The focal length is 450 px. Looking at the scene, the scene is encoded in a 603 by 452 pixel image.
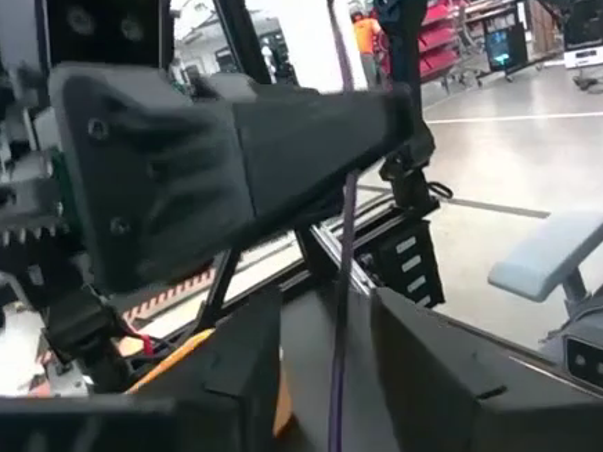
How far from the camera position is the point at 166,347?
0.646 meters

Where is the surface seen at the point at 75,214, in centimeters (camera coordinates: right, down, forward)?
(-5.8, -0.3, 11.3)

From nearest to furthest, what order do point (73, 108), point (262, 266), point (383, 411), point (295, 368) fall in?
point (73, 108), point (383, 411), point (295, 368), point (262, 266)

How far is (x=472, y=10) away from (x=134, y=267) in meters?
5.809

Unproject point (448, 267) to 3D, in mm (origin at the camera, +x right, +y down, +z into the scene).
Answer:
(715, 202, 2205)

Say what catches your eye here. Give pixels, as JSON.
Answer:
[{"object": "thin purple handle", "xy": [340, 325]}]

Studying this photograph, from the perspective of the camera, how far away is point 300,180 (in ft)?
0.346

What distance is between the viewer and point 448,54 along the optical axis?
5138 millimetres

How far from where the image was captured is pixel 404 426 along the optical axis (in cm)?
8.5

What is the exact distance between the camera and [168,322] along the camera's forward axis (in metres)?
0.732

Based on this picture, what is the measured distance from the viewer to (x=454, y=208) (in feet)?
9.184

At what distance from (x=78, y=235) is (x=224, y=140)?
0.047 m

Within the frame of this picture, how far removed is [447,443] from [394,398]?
21 mm

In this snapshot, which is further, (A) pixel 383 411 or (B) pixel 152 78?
(A) pixel 383 411

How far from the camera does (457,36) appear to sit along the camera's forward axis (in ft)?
16.683

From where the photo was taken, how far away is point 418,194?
840 millimetres

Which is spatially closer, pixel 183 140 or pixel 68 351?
pixel 183 140

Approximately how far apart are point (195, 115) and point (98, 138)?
0.079ft
